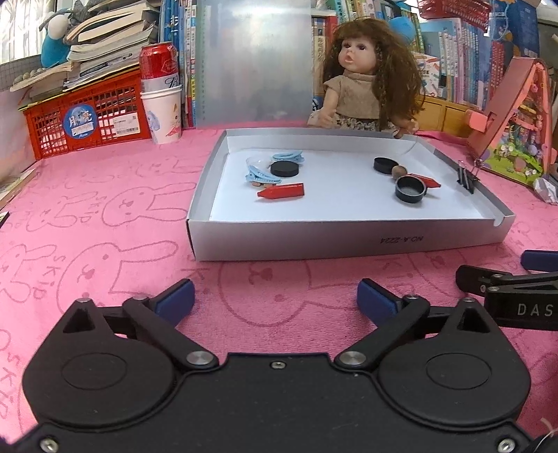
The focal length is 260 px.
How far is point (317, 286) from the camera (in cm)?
16.4
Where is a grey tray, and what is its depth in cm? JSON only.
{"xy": [349, 240], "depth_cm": 17.1}
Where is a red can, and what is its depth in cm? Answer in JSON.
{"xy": [159, 66], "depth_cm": 33.5}
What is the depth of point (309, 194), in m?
0.261
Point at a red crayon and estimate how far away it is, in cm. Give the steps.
Pixel: (281, 191)
Endpoints: (256, 194), (304, 189)
Span in pixels = sqrt((304 - 256)^2 + (194 - 189)^2) = 48 px
Physical span ≈ 4.6 cm
Distance from the camera = focal length * physical span / span in pixels = 260 * 4.6 / 48 = 24.9 cm
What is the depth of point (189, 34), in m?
0.382
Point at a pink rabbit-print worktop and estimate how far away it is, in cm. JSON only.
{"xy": [105, 209], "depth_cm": 23.9}
